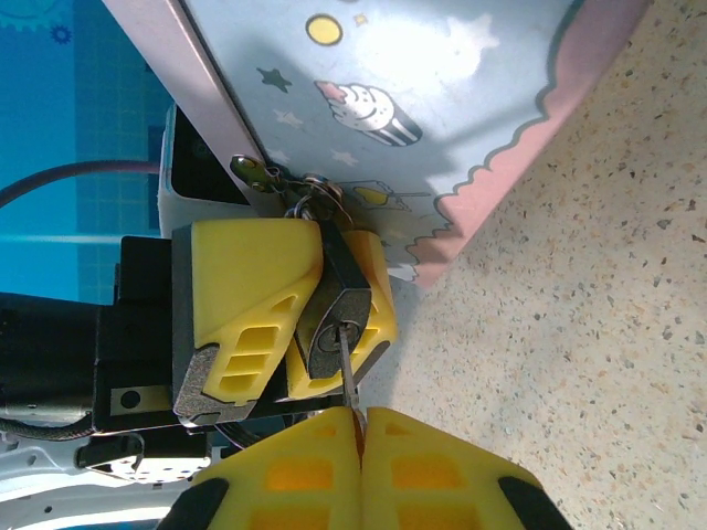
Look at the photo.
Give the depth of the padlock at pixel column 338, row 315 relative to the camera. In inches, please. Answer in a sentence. The distance from the camera to the padlock at pixel column 338, row 315 is 4.2 inches.
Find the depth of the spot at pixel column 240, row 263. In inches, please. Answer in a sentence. The spot at pixel column 240, row 263 appears at a camera distance of 4.2 inches.
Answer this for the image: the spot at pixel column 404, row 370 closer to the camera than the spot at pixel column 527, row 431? No
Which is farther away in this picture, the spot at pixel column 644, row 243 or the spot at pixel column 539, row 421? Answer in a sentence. Between the spot at pixel column 644, row 243 and the spot at pixel column 539, row 421, the more distant from the lens is the spot at pixel column 539, row 421.
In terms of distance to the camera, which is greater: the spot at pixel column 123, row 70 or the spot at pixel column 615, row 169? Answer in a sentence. Of the spot at pixel column 123, row 70 and the spot at pixel column 615, row 169, the one with the larger depth is the spot at pixel column 123, row 70.
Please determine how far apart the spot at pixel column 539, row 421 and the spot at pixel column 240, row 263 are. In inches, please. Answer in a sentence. Going straight from the spot at pixel column 539, row 421 to the spot at pixel column 240, row 263 covers 6.1 inches.
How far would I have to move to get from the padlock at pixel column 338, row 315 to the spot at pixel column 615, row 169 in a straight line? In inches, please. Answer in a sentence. The distance of the padlock at pixel column 338, row 315 from the spot at pixel column 615, row 169 is about 4.6 inches.
